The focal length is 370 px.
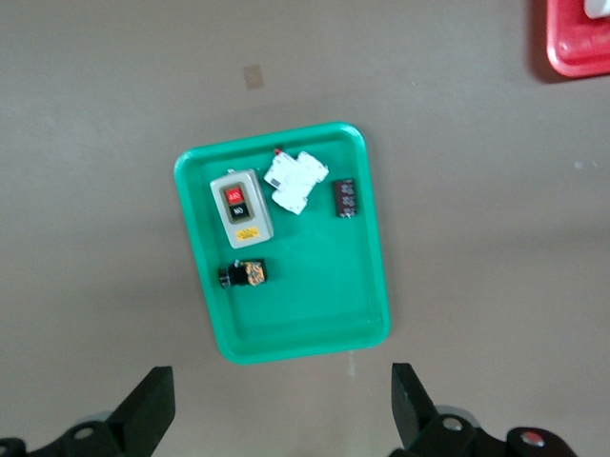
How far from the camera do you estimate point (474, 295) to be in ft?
1.84

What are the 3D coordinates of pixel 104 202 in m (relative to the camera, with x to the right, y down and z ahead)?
(-0.302, -0.045, 0.544)

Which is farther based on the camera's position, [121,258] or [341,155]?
[121,258]

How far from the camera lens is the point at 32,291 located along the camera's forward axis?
1.912 ft

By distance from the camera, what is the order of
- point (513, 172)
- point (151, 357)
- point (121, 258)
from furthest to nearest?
1. point (151, 357)
2. point (121, 258)
3. point (513, 172)

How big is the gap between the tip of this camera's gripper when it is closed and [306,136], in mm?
378

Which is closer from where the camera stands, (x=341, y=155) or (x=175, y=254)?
(x=341, y=155)

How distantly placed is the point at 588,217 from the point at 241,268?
505mm

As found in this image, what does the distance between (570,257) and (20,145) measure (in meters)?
0.82

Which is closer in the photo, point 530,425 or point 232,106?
point 232,106

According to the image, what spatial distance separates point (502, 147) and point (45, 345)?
773mm

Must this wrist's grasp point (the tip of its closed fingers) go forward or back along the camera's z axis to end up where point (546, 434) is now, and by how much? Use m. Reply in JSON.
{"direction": "back", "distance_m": 0.069}

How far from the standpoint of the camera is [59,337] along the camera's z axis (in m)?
0.60

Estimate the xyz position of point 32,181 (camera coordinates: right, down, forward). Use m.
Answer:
(-0.406, -0.076, 0.540)

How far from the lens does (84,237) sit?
0.56m

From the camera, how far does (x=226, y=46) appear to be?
0.49 metres

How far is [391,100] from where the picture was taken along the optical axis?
49.8cm

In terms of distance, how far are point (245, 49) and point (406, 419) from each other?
1.607 feet

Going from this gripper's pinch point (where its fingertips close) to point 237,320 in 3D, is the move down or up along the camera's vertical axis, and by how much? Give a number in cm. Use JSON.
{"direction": "down", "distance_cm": 7.6}

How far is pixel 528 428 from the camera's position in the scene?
0.10 metres

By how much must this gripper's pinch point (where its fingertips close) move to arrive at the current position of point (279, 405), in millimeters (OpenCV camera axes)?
(-37, 229, 455)

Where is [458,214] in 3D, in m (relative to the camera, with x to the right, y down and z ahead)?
(0.218, -0.026, 0.532)

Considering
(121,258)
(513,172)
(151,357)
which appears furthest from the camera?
(151,357)

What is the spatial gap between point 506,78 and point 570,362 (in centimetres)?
45.1

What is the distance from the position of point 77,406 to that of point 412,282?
0.60 metres

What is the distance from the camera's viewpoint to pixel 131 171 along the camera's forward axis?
532 mm

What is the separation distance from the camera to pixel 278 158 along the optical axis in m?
0.49
